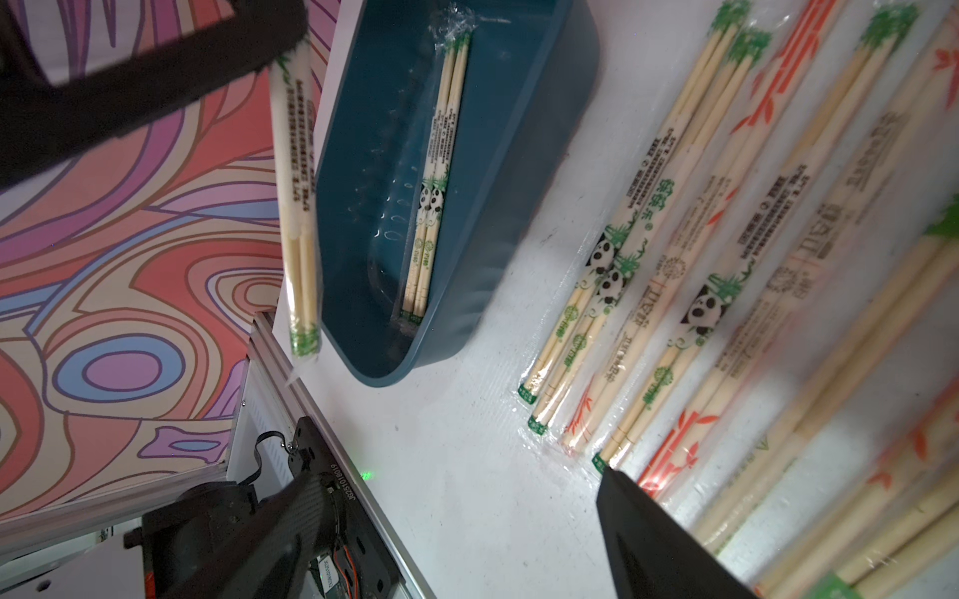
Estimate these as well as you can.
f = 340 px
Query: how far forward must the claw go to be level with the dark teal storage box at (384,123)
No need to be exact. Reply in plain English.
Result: The approach depth from the fingertips to the dark teal storage box at (384,123) is about 0.25 m.
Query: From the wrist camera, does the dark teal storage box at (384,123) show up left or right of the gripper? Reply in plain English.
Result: For alignment with the dark teal storage box at (384,123), the direction of travel is left.
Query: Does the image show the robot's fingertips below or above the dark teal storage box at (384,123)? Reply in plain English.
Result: In the image, the robot's fingertips are below the dark teal storage box at (384,123).
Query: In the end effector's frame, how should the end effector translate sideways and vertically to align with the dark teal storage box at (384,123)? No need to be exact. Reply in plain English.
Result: In the gripper's own frame, pointing the fingers straight at the dark teal storage box at (384,123) calls for a shift of 0.07 m to the left and 0.09 m up.
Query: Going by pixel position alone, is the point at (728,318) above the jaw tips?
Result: Yes.
